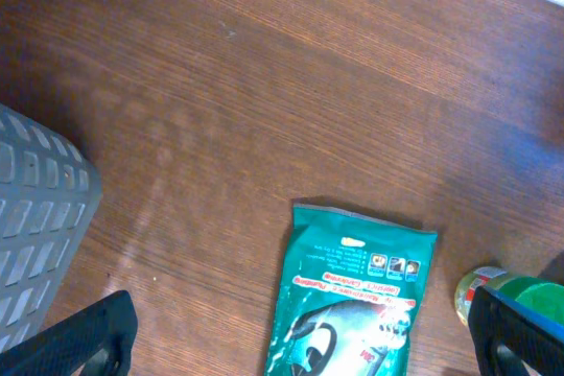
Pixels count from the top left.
**Question:** Swinging the camera left or right would put the green-lidded jar closer to the centre of view. Which is it?
**Answer:** Right.

**Question:** With pixel x increasing to the right, is the image centre's x minus the green-lidded jar's x-coordinate positive or negative?
**Answer:** Negative.

**Question:** Which gripper side, left or right, should face the green packet at x=358, y=257 for a sideways push, as the camera sees it?
**Answer:** Right.

